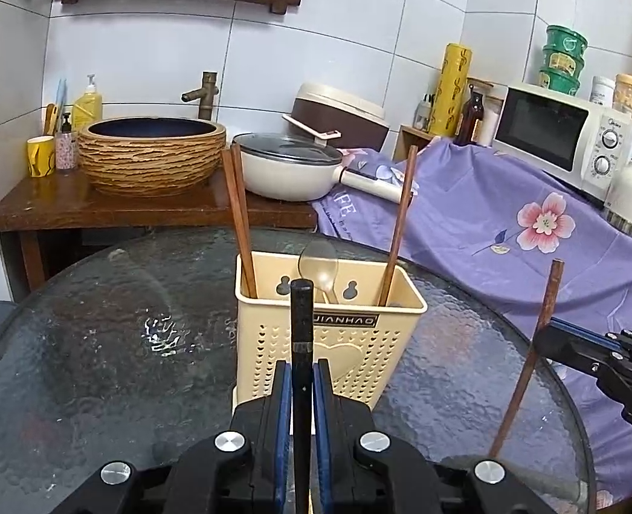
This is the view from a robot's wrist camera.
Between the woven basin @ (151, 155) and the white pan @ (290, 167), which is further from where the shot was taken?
the white pan
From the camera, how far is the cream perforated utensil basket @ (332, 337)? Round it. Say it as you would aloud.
twenty-seven centimetres
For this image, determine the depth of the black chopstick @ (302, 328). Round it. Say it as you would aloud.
eleven centimetres
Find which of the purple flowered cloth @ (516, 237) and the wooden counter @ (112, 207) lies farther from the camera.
the purple flowered cloth
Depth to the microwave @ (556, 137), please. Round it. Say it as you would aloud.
eighty-five centimetres
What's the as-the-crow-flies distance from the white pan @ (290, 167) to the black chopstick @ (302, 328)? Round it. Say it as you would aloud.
seventy-four centimetres
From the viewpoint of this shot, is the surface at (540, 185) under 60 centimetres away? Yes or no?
no
